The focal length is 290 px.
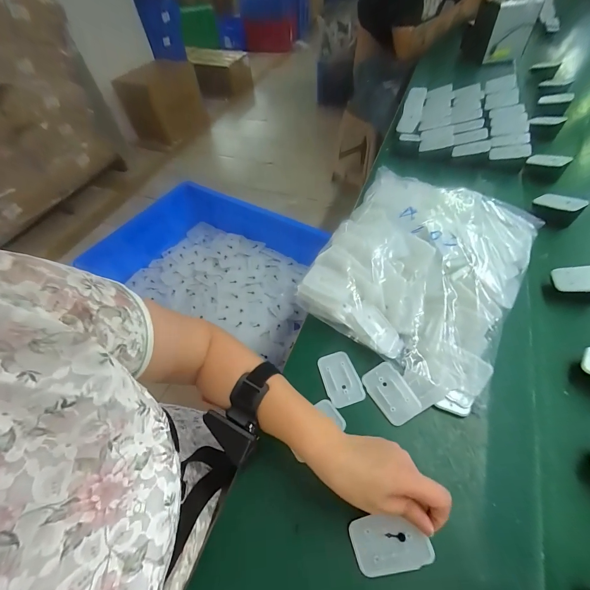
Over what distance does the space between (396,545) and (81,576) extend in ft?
0.82

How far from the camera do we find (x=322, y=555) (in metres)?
0.29

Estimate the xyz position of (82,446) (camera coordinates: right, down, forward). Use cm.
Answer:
(-12.3, 8.7, 16.6)

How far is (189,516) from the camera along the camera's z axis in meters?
0.30

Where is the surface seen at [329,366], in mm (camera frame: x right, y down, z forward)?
(47, 96, 386)

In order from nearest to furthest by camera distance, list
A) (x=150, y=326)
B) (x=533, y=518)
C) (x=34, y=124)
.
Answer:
1. (x=150, y=326)
2. (x=533, y=518)
3. (x=34, y=124)

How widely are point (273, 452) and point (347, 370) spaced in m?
0.13

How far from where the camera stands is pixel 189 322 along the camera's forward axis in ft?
1.04

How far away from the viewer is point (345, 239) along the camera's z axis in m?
0.42

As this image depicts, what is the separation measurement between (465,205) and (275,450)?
421 mm

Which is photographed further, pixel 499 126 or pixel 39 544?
pixel 499 126

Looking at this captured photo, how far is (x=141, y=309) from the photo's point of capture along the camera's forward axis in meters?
0.25

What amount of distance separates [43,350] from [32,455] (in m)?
0.05

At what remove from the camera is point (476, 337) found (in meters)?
0.35

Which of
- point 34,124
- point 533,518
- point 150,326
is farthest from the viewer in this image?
point 34,124

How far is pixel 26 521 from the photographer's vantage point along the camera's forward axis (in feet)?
0.48

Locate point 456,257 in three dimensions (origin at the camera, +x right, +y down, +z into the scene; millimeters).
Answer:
(215, -50, 382)

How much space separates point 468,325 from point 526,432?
13.0 centimetres

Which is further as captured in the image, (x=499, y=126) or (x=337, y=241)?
(x=499, y=126)

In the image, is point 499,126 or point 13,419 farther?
point 499,126

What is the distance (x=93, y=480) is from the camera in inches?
6.66

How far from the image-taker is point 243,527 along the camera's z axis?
0.31 meters

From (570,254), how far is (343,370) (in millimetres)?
425
